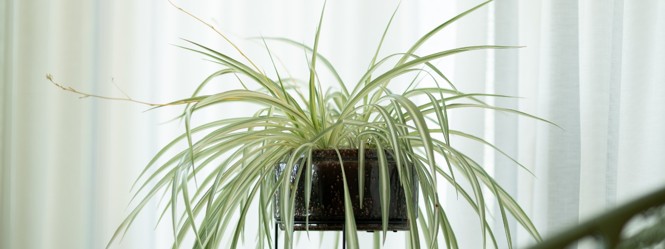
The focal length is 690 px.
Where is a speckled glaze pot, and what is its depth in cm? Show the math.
Position in the image: (334, 192)
Opposite edges: (277, 192), (417, 196)
Apparent size = √((417 − 277)² + (196 − 192)²) = 140 px
True size ≈ 19.5 cm
Distance = focal length × true size / apparent size = 690 × 19.5 / 140 = 96.1 cm
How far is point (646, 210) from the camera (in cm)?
46.3
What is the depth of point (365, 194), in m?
0.958
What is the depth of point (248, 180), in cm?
101.0
